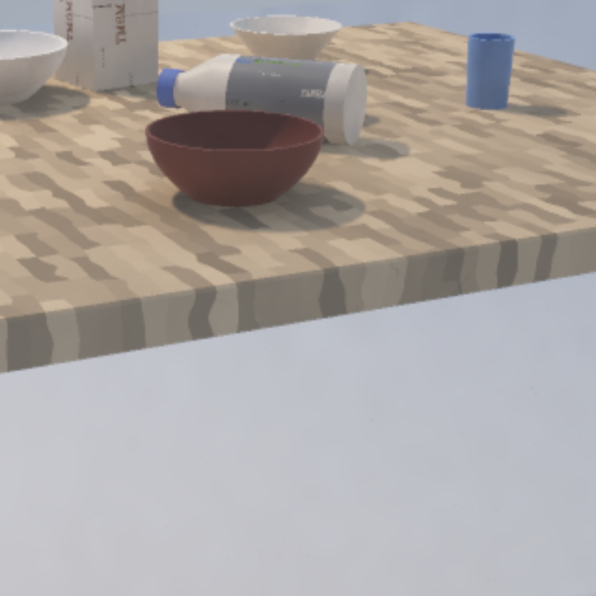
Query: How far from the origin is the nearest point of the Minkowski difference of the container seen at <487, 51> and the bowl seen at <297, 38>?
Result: 15.3 centimetres
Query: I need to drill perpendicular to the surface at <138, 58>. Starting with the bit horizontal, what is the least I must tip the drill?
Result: 0°
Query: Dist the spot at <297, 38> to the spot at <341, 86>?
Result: 26.6 centimetres
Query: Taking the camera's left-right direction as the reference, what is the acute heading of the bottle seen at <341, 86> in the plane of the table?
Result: 19°
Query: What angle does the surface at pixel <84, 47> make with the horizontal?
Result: 90°
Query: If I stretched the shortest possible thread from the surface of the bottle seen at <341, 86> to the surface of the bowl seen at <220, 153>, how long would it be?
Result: 7.8 centimetres
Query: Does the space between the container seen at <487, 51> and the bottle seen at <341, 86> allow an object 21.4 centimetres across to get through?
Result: no
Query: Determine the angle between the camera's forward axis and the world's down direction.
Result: 71°
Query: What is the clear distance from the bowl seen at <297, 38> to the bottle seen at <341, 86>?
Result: 18.0 centimetres
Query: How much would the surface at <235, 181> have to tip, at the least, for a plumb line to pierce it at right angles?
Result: 58°
